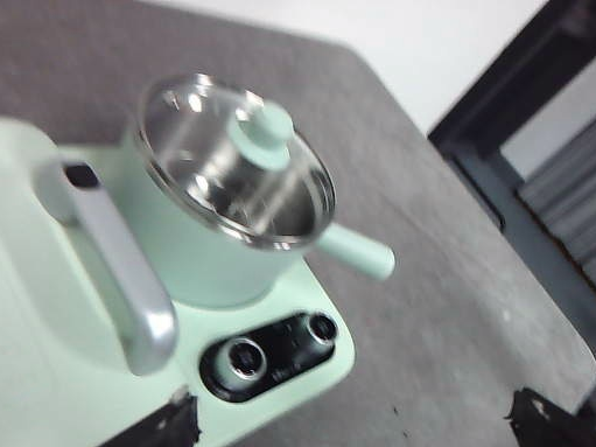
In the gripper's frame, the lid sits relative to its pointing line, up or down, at 3.2cm up.
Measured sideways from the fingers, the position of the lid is 8.4cm left.
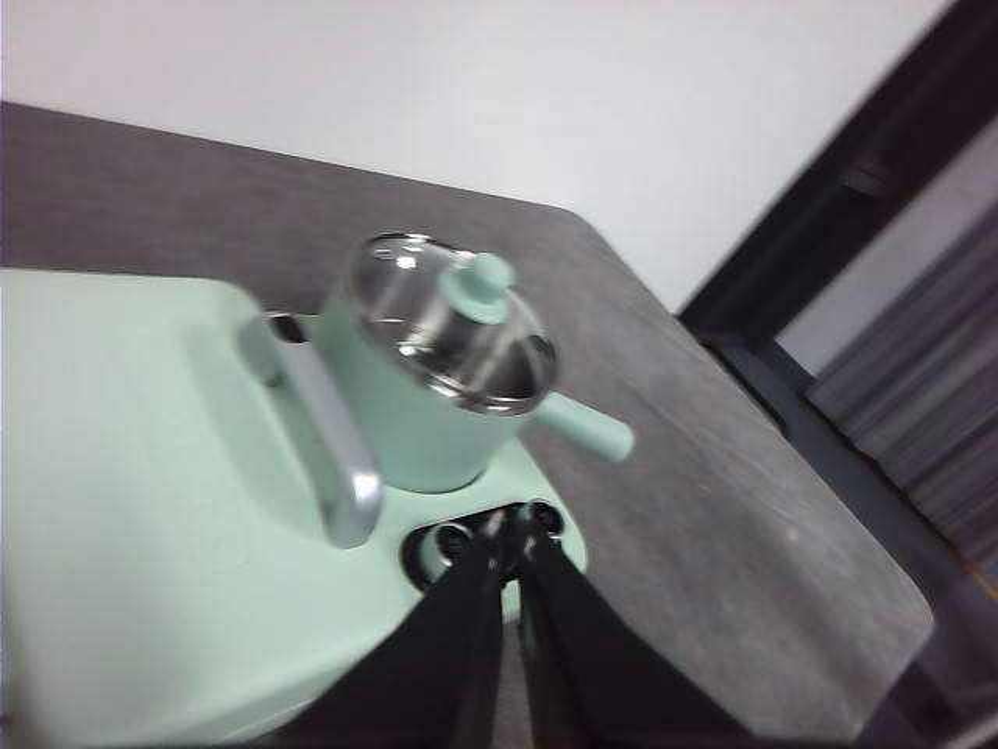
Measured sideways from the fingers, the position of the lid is 4.6cm left.
